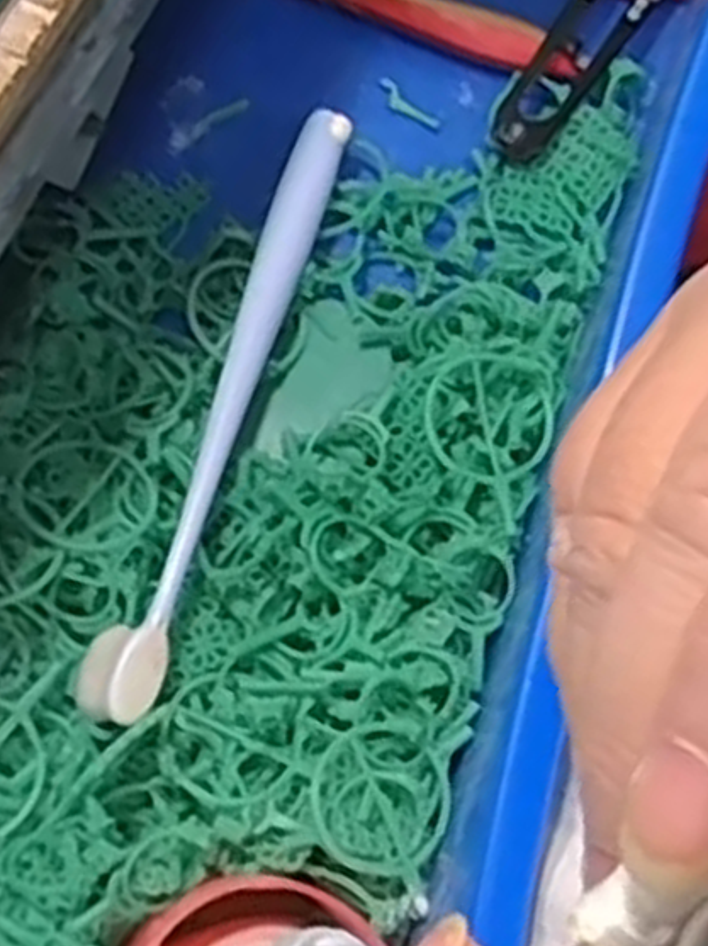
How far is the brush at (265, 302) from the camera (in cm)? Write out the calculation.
Edge pixels: (318, 109), (105, 724)
Actual size parallel to the image plane: about 17.5 cm
Size in the image = sqrt((318 - 105)^2 + (724 - 109)^2) = 651 px
Focal length: about 1270 px
Depth = focal length * actual size / size in the image = 1270 * 17.5 / 651 = 34.1 cm
